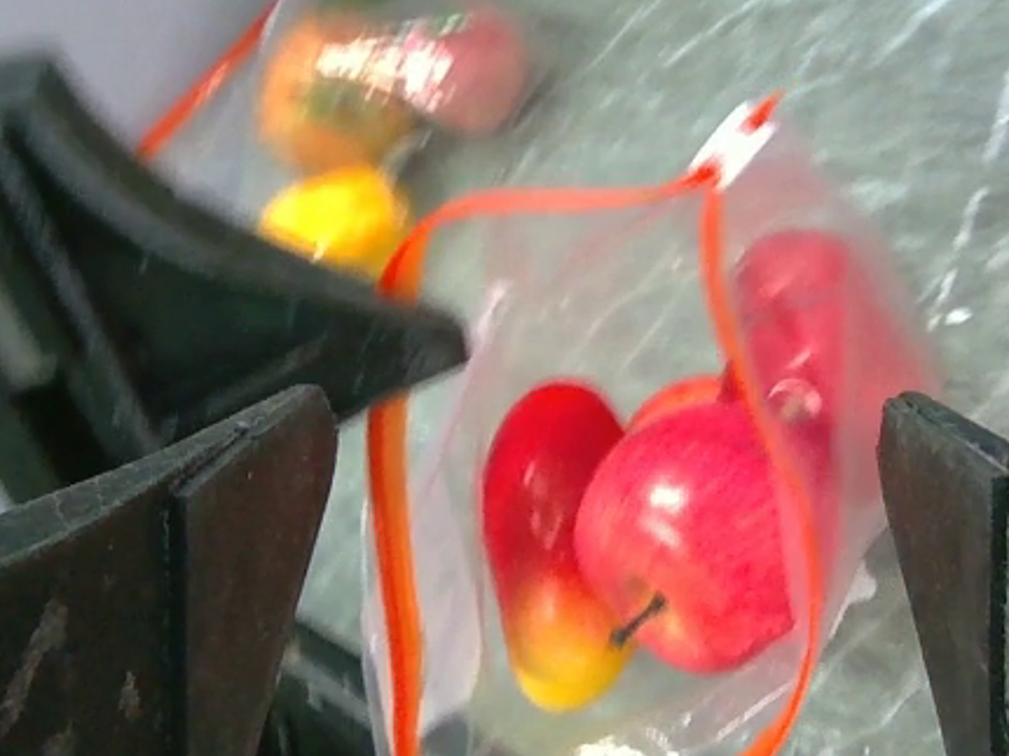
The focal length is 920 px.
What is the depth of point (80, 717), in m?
0.08
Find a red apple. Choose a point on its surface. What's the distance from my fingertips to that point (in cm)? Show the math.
Where the fingertips would meet: pixel (621, 404), depth: about 14.9 cm
Red apple: pixel (677, 523), depth: about 25.3 cm
Forward = object depth - fingertip depth = 25.3 - 14.9 = 10.4 cm
Right of the fingertips: about 1.3 cm
Down from the fingertips: about 4.4 cm
Straight-line distance = sqrt(forward^2 + right^2 + down^2) = sqrt(10.4^2 + 1.3^2 + 4.4^2) = 11.4 cm
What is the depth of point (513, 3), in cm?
61.3
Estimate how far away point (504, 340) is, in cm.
50.8
